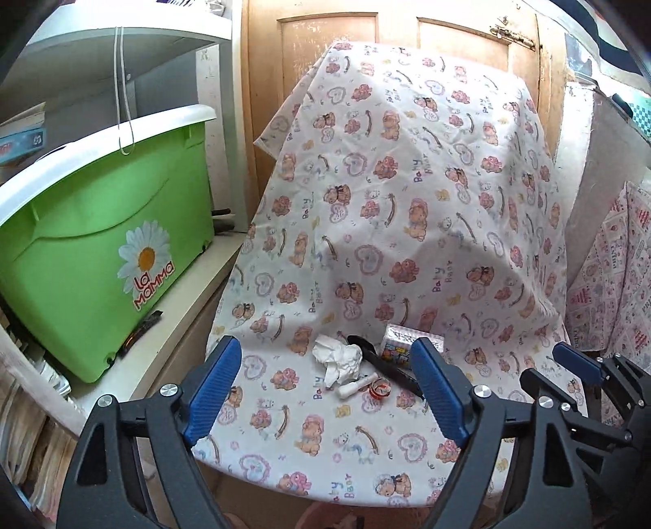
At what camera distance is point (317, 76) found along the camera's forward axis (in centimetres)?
31.8

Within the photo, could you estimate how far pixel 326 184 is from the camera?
321 millimetres

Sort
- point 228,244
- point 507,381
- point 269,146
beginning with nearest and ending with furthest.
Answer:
point 507,381 → point 269,146 → point 228,244

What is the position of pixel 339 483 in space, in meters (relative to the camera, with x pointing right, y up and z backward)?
(0.016, -0.209, -0.181)

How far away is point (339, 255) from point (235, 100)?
337 millimetres

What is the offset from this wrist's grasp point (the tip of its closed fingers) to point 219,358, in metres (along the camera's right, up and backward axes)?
(-0.041, 0.000, 0.042)

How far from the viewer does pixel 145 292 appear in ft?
0.994

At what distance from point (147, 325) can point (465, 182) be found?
48.4 cm

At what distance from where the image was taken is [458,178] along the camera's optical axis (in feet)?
0.868

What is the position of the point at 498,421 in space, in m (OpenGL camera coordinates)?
(0.051, -0.044, -0.050)

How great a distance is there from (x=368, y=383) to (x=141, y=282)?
336 millimetres

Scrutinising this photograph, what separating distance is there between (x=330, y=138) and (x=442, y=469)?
44.5 cm

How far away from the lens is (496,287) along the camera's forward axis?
0.262 metres

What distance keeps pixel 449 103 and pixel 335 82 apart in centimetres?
18.2

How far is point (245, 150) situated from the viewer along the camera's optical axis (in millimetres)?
419

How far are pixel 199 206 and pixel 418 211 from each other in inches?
14.37

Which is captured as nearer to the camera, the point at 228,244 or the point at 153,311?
the point at 153,311

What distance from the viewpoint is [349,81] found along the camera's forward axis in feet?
0.984

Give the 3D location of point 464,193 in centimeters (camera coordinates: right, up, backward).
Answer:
(17.1, 9.6, -26.1)

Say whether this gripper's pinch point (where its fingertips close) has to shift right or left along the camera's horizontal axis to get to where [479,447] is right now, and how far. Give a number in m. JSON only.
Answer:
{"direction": "right", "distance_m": 0.040}

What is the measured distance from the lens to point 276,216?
14.49 inches

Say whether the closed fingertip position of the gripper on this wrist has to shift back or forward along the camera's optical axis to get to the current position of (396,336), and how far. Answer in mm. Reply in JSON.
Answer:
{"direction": "forward", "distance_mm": 138}

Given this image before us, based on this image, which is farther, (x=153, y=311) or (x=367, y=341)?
(x=153, y=311)

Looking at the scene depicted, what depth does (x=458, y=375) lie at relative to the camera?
0.076 meters

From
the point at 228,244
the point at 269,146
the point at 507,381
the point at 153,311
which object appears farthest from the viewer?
the point at 228,244

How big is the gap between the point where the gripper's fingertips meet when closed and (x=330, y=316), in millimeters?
187

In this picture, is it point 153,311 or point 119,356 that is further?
point 153,311
